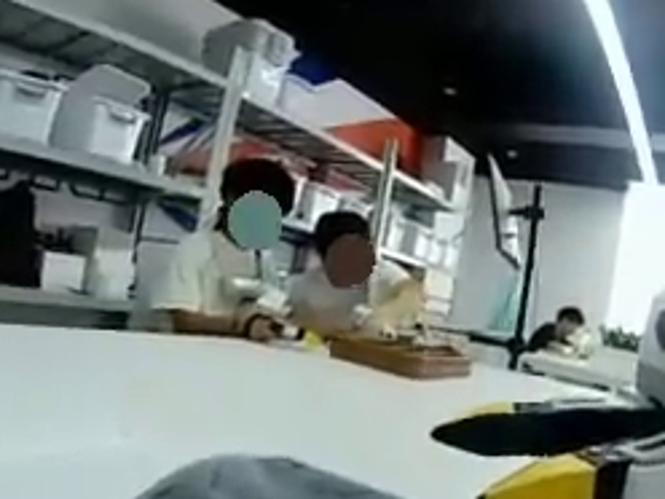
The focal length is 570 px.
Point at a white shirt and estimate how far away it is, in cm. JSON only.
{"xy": [213, 274], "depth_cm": 171.6}
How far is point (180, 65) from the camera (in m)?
2.358
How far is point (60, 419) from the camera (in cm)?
50.1
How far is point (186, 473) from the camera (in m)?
0.261
